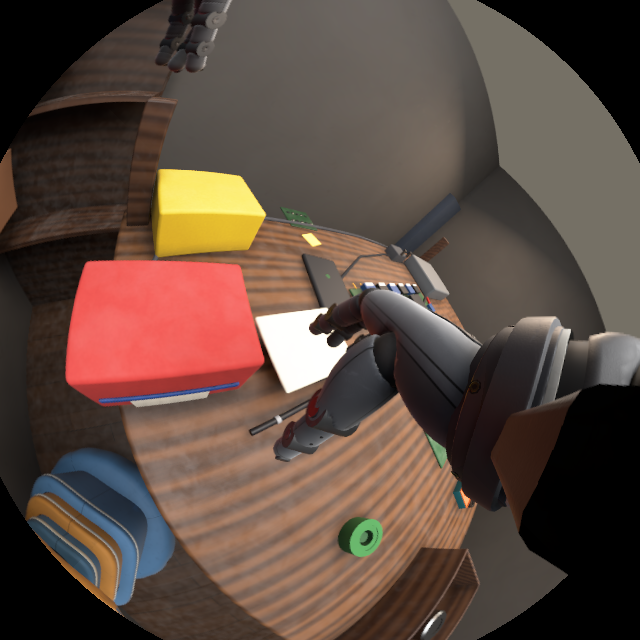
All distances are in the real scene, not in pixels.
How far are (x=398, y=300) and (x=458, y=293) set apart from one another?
8.212 ft

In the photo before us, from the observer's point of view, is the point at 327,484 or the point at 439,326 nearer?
the point at 439,326

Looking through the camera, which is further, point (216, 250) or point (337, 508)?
point (216, 250)

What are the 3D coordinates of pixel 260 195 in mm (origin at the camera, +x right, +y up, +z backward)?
(-317, 663, -981)

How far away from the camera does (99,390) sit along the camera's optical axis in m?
0.131

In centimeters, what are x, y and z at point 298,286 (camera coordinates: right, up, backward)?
(-5.6, 8.7, -55.3)

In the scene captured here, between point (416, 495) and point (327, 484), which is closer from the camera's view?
point (327, 484)

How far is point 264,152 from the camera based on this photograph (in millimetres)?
755

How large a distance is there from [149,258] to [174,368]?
1.034ft

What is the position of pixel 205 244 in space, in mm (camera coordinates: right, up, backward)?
(-250, 165, -404)

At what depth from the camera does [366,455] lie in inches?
15.46

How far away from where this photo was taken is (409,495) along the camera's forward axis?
0.382 metres

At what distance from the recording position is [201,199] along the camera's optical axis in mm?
338

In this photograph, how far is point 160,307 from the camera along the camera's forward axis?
7.72 inches

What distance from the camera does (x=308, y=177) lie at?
1.002 meters

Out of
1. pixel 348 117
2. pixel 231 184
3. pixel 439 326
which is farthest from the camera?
pixel 348 117

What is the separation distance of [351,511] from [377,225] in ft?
6.291

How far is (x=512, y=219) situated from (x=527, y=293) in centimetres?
79.8

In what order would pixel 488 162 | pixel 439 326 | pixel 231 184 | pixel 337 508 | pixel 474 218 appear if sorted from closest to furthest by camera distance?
1. pixel 439 326
2. pixel 337 508
3. pixel 231 184
4. pixel 488 162
5. pixel 474 218

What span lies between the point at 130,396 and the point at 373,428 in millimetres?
471

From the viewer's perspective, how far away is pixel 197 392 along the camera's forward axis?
0.790ft

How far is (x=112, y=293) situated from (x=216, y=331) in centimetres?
14.1

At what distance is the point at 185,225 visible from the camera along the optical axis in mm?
327
